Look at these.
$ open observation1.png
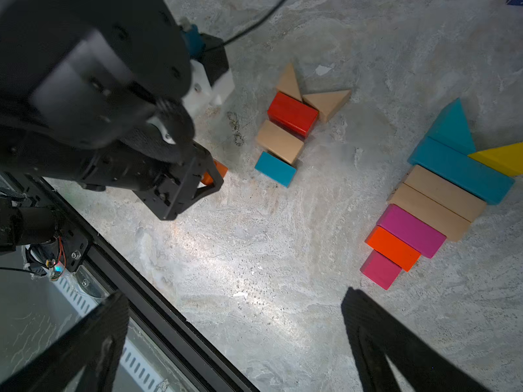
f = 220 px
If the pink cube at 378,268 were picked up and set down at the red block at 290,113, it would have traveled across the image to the left.
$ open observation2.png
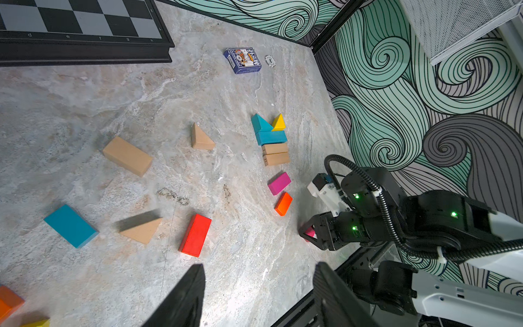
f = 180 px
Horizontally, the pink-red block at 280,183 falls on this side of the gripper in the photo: right
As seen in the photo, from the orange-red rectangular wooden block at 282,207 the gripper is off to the left.
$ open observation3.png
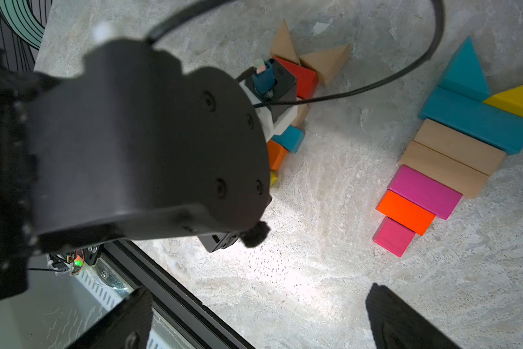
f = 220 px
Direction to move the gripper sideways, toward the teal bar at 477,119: right.
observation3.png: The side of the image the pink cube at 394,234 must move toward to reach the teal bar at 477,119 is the right.
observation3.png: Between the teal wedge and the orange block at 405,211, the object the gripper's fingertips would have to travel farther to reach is the teal wedge.
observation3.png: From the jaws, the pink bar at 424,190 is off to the right as seen in the photo.
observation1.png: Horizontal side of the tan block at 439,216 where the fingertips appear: left
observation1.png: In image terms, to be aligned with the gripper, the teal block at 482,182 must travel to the left.
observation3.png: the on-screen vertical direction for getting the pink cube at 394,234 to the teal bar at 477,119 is up
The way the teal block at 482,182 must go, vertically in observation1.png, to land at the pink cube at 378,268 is down.
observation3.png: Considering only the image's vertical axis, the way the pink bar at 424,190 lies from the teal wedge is down.
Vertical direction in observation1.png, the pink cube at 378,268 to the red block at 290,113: up.
